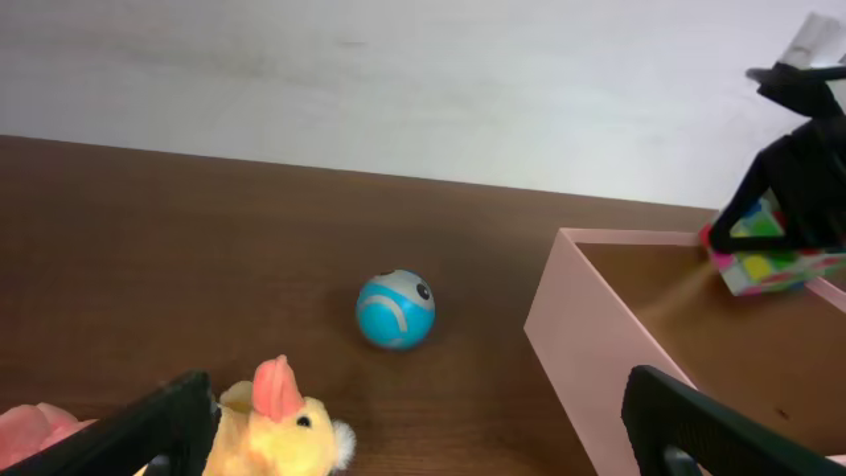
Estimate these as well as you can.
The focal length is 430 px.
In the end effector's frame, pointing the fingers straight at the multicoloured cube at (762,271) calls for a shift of 22.8cm to the right and 7.4cm down.
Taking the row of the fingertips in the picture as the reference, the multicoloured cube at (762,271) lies above it.
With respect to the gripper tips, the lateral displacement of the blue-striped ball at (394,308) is 2.1cm to the left.
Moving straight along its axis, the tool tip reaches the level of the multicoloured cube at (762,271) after 17.8cm.
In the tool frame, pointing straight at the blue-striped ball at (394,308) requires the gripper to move down.
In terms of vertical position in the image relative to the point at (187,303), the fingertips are further down.
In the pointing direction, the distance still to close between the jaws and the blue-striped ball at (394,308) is 17.5cm.
